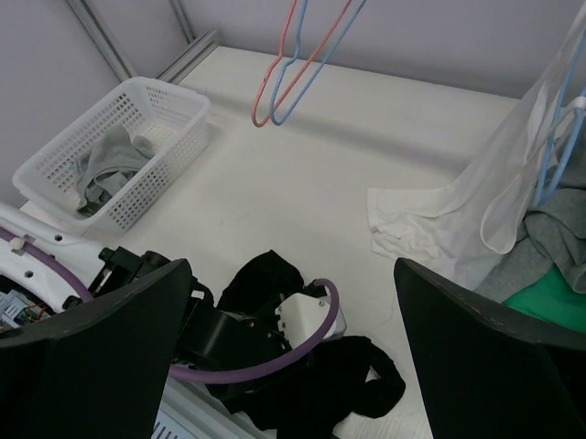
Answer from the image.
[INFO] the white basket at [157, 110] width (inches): 13.9
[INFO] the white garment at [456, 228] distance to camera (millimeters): 551
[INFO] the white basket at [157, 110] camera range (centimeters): 83.1
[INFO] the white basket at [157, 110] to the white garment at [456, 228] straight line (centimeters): 69.1
